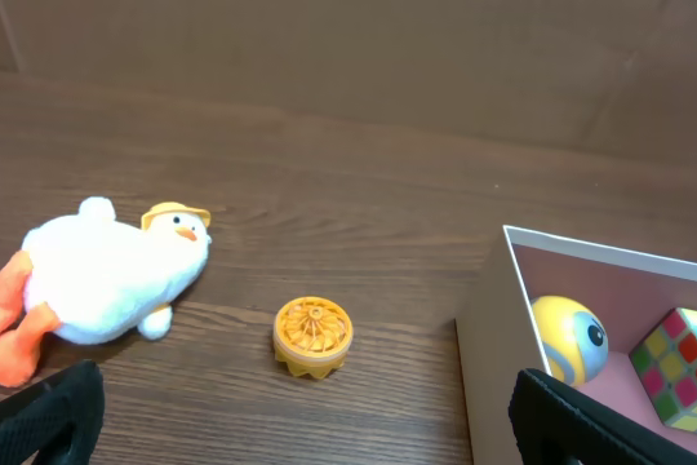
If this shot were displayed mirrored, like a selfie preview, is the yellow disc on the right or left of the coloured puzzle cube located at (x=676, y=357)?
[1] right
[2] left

[1] right

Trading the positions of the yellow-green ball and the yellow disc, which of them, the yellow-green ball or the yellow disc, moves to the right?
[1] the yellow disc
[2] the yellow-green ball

[1] the yellow disc

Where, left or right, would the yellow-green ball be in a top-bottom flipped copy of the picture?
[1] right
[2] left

[1] right

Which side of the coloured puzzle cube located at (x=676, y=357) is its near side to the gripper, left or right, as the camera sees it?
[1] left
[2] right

[1] left

